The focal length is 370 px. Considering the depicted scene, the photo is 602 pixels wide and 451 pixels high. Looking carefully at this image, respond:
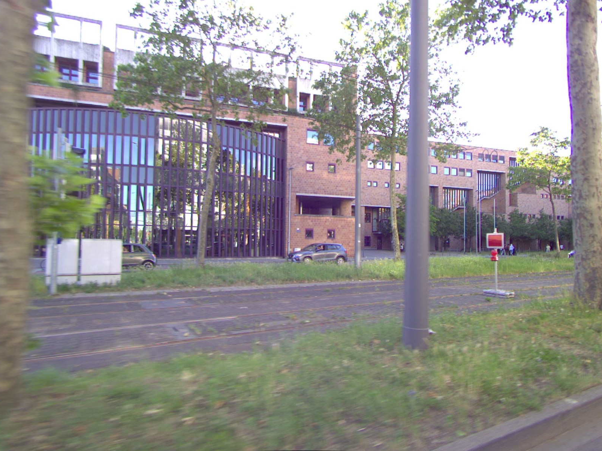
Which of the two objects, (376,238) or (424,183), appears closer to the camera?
(424,183)

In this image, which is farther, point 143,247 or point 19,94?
point 143,247

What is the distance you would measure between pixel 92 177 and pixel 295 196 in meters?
36.9

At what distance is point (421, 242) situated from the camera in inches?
182

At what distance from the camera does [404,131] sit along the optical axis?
4695mm

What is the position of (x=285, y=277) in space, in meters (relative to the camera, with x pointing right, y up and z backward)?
(-0.58, -1.90, -14.00)

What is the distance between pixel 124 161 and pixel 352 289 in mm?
25289

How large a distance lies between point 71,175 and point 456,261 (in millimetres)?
19290

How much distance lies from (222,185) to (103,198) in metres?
29.9

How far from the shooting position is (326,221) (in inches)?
1515

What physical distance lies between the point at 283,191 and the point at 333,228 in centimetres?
641

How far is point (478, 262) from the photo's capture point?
66.3 ft

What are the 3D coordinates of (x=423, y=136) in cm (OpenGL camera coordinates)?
(155, 108, -465)

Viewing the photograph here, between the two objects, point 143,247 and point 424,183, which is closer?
point 424,183

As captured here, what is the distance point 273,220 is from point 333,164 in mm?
8568

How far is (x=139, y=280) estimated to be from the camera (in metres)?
11.9

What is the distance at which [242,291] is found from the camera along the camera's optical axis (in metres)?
10.8

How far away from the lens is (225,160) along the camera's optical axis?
3328 centimetres

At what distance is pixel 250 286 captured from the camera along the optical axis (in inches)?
468

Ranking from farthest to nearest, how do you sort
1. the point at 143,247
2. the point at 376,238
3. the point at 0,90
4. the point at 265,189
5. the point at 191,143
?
the point at 376,238, the point at 265,189, the point at 191,143, the point at 143,247, the point at 0,90

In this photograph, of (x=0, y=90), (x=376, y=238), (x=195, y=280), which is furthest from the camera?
(x=376, y=238)

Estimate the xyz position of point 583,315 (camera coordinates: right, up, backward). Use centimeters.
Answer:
(465, -143, -602)

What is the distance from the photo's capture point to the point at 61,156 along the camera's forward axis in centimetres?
329
